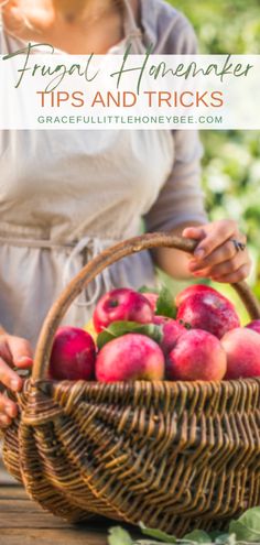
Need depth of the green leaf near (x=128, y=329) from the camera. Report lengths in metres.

1.6m

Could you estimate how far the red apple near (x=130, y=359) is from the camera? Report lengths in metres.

1.5m

